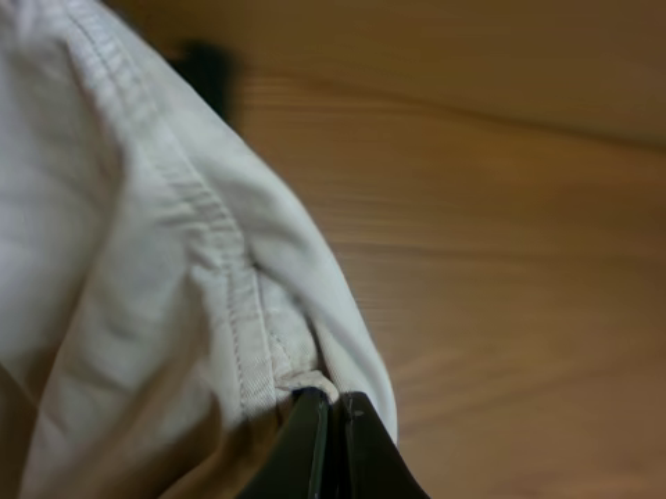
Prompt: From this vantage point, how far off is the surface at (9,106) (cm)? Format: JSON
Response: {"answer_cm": 25.0}

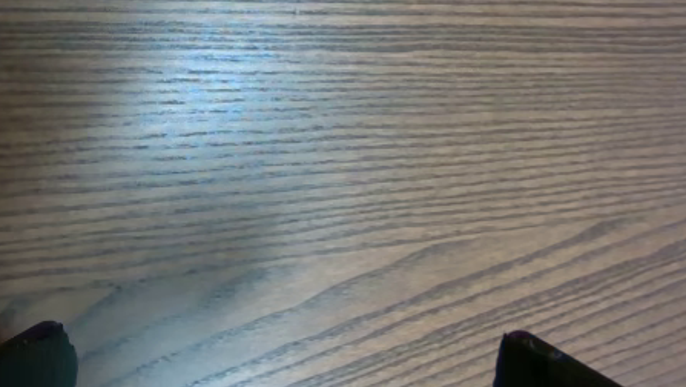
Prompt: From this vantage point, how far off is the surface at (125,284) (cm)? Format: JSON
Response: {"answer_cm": 17.1}

